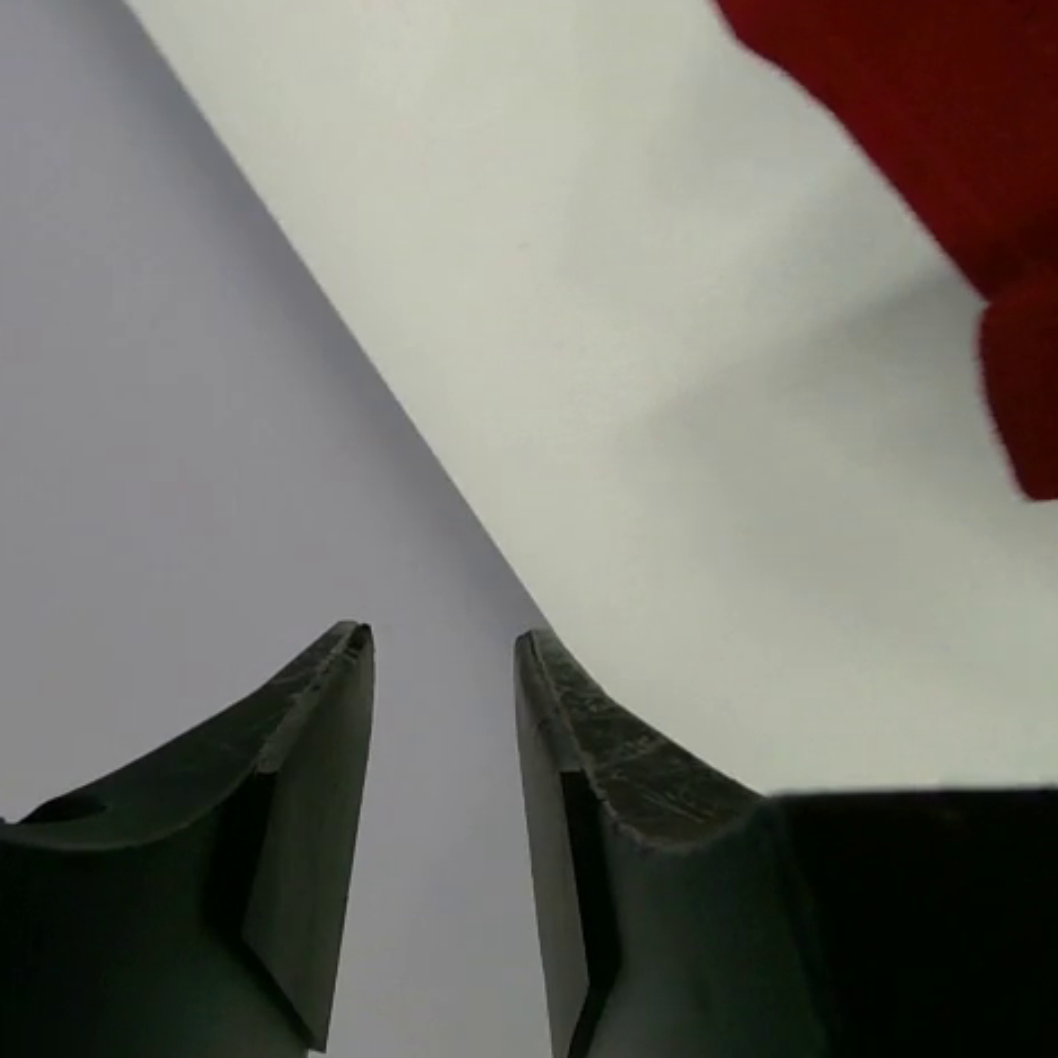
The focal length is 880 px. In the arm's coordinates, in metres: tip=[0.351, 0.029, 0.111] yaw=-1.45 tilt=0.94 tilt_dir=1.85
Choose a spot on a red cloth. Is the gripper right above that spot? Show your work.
Red cloth: pixel (1018, 102)
Going straight down, the gripper lands at: (789, 388)
Offset right in the image ≈ 0.015 m
Offset up in the image ≈ 0.072 m
Image right, in the arm's axes = (cos(yaw), sin(yaw)) = (cos(-1.45), sin(-1.45)) = (0.121, -0.993)
Image up, in the arm's axes = (-sin(yaw), cos(yaw)) = (0.993, 0.121)
Move = offset right · image right + offset up · image up = 0.015 · (0.121, -0.993) + 0.072 · (0.993, 0.121) = (0.073, -0.006) m
New position = tip + move = (0.351, 0.029) + (0.073, -0.006) = (0.424, 0.023) m
Length of the move = √(0.073² + (-0.006)²) = 0.073 m
Lined up (within 0.02 m)? 0.073 ≥ 0.02, so no
